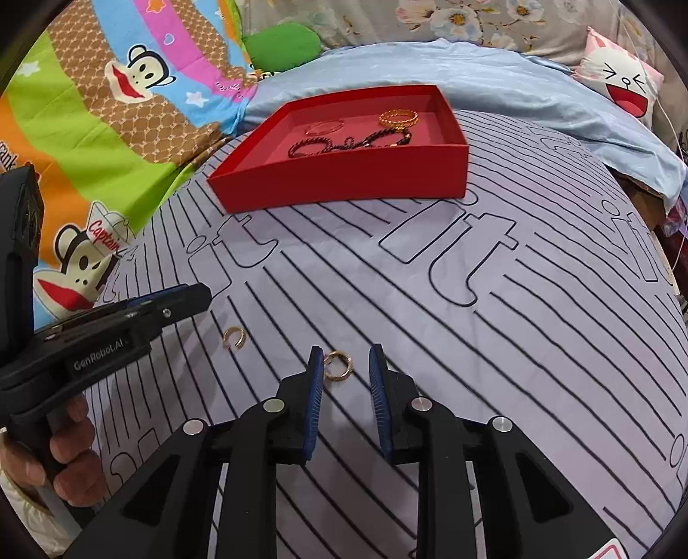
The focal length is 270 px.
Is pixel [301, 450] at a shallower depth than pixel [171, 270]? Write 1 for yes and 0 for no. 1
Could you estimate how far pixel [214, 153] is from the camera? Roughly 420 millimeters from the viewpoint.
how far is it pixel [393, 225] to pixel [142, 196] Estimated: 431 millimeters.
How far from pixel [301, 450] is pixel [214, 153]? About 527 millimeters, straight-line.
